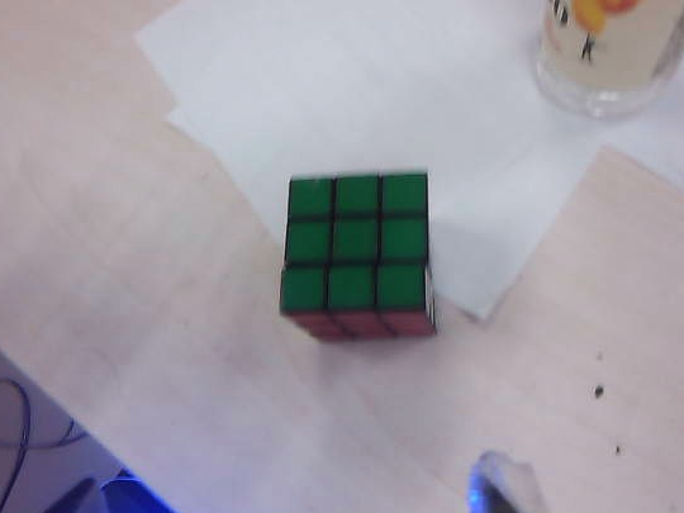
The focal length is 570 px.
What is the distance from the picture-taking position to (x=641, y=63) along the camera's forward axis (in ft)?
0.801

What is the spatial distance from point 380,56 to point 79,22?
0.647 feet

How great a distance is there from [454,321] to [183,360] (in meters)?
0.134

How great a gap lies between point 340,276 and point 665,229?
6.06 inches

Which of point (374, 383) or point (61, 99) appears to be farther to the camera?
point (61, 99)

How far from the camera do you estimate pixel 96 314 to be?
0.301 meters

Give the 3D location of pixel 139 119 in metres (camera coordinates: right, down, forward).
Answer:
(-0.117, -0.079, 0.335)

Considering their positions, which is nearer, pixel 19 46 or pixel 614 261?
pixel 614 261

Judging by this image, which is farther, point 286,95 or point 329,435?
point 286,95

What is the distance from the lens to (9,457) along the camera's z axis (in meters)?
1.075

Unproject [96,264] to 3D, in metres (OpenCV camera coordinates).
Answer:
(-0.132, 0.004, 0.311)

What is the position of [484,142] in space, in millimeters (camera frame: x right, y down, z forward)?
(72, -57, 291)

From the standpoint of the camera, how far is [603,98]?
26.9cm

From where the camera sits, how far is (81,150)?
33.6 centimetres

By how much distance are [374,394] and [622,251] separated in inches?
5.13

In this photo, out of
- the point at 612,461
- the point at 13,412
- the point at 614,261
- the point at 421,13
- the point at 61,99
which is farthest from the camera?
the point at 13,412

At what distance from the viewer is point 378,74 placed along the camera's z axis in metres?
0.315

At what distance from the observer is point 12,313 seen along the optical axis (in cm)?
31.1

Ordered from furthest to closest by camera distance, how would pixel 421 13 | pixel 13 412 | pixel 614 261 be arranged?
pixel 13 412
pixel 421 13
pixel 614 261

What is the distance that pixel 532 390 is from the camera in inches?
9.94

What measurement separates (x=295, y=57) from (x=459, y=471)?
23.3cm

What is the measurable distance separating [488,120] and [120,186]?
202mm

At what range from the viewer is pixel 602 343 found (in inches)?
9.97
